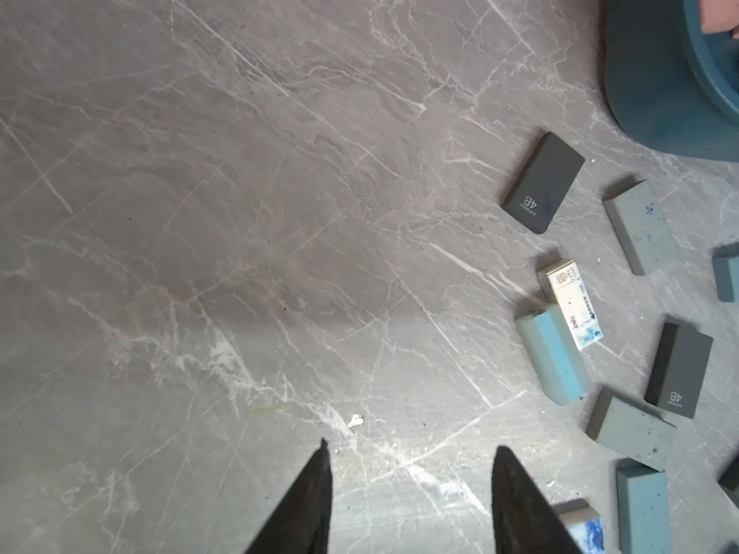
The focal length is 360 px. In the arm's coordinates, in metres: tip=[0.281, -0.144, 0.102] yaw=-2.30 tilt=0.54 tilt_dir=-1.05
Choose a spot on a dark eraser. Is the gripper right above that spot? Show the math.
Dark eraser: at (546, 177)
Where the gripper would land: (382, 377)
Error right in the image ≈ 0.084 m
Error up in the image ≈ 0.095 m
Image right, in the arm's axes = (cos(yaw), sin(yaw)) = (cos(-2.30), sin(-2.30)) = (-0.666, -0.746)
Image up, in the arm's axes = (-sin(yaw), cos(yaw)) = (0.746, -0.666)
Move = error right × image right + error up × image up = 0.084 × (-0.666, -0.746) + 0.095 × (0.746, -0.666) = (0.015, -0.126) m
Target = tip + move = (0.281, -0.144) + (0.015, -0.126) = (0.296, -0.270) m
Distance to move = √(0.015² + (-0.126)²) = 0.127 m
Lined up (within 0.02 m)? 0.127 ≥ 0.02, so no
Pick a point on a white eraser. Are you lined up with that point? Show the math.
White eraser: at (561, 276)
Where the gripper would land: (382, 377)
Error right in the image ≈ 0.090 m
Error up in the image ≈ 0.047 m
Image right, in the arm's axes = (cos(yaw), sin(yaw)) = (cos(-2.30), sin(-2.30)) = (-0.666, -0.746)
Image up, in the arm's axes = (-sin(yaw), cos(yaw)) = (0.746, -0.666)
Move = error right × image right + error up × image up = 0.090 × (-0.666, -0.746) + 0.047 × (0.746, -0.666) = (-0.025, -0.098) m
Target = tip + move = (0.281, -0.144) + (-0.025, -0.098) = (0.256, -0.242) m
Distance to move = √((-0.025)² + (-0.098)²) = 0.101 m
Lined up (within 0.02 m)? 0.101 ≥ 0.02, so no
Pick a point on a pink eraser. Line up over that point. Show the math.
Pink eraser: at (723, 8)
Where the gripper would land: (382, 377)
Error right in the image ≈ 0.184 m
Error up in the image ≈ 0.183 m
Image right, in the arm's axes = (cos(yaw), sin(yaw)) = (cos(-2.30), sin(-2.30)) = (-0.666, -0.746)
Image up, in the arm's axes = (-sin(yaw), cos(yaw)) = (0.746, -0.666)
Move = error right × image right + error up × image up = 0.184 × (-0.666, -0.746) + 0.183 × (0.746, -0.666) = (0.014, -0.259) m
Target = tip + move = (0.281, -0.144) + (0.014, -0.259) = (0.295, -0.403) m
Distance to move = √(0.014² + (-0.259)²) = 0.259 m
Lined up before moving (within 0.02 m)? 0.259 ≥ 0.02, so no
